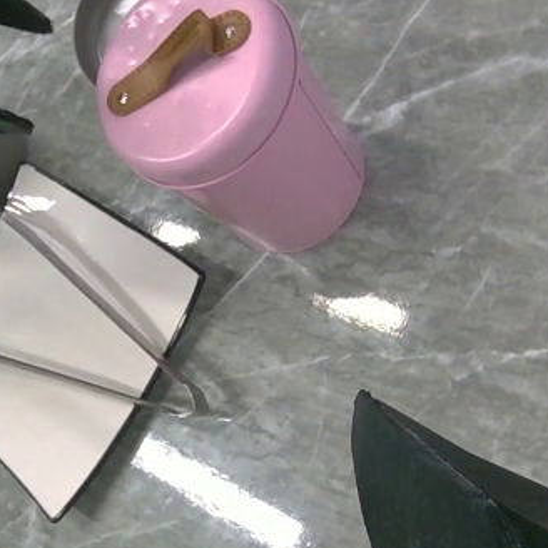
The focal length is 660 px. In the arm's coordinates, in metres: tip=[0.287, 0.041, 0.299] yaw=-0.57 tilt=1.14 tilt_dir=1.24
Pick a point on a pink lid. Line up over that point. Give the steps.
Pink lid: pixel (221, 107)
Where the gripper would land: (407, 445)
Gap right in the picture: about -0.041 m
Gap up in the picture: about 0.152 m
Picture right, in the arm's axes = (cos(yaw), sin(yaw)) = (cos(-0.57), sin(-0.57)) = (0.842, -0.540)
Picture up, in the arm's axes = (-sin(yaw), cos(yaw)) = (0.540, 0.842)
Move = gap right * picture right + gap up * picture up = -0.041 * (0.842, -0.540) + 0.152 * (0.540, 0.842) = (0.048, 0.150) m
New position = tip + move = (0.287, 0.041) + (0.048, 0.150) = (0.335, 0.191) m
Length of the move = sqrt(0.048^2 + 0.150^2) = 0.157 m
Lined up before the move (within 0.02 m)? 0.157 >= 0.02, so no
